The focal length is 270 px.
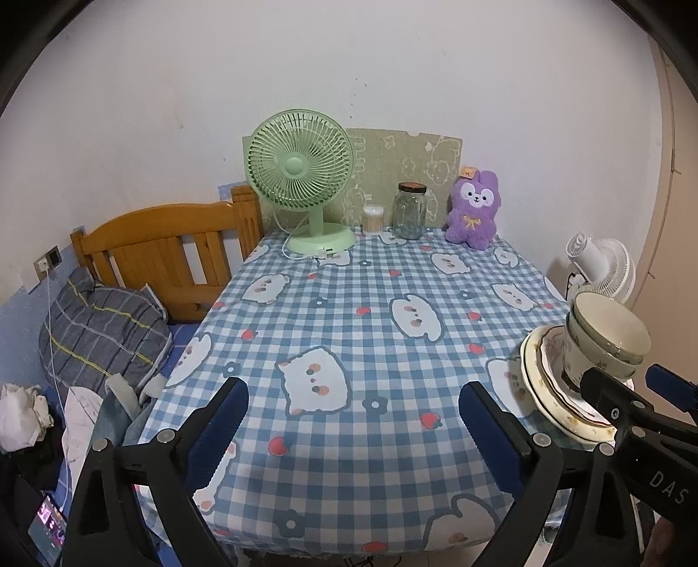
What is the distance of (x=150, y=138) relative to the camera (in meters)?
0.53

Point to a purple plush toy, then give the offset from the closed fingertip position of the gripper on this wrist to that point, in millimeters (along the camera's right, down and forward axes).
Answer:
[473, 209], offset (307, -275, 467)

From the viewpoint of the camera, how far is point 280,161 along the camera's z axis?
1.409 ft

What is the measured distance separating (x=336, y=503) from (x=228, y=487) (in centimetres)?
10.6

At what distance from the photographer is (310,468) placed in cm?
22.3

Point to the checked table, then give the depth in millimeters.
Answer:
(349, 331), 387 millimeters

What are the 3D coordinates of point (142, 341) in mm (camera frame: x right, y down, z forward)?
(-665, 117, 652)

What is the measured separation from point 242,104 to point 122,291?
771 mm

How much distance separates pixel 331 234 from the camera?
0.63m

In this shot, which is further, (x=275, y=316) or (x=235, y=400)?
(x=275, y=316)

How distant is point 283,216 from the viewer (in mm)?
724

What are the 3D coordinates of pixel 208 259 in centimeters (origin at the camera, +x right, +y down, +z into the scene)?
(-46.2, -14.5, 76.6)

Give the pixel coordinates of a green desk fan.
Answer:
(301,174)

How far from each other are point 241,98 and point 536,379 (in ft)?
2.80

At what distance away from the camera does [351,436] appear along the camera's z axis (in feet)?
0.83

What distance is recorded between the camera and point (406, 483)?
0.21 meters

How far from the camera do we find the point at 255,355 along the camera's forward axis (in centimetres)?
34.5

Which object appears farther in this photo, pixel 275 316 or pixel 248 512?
pixel 275 316

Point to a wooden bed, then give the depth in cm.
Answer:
(166, 257), 75.1 cm

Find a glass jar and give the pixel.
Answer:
[409,209]

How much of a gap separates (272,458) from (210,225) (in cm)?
69.7

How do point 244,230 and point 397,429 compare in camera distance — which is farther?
point 244,230
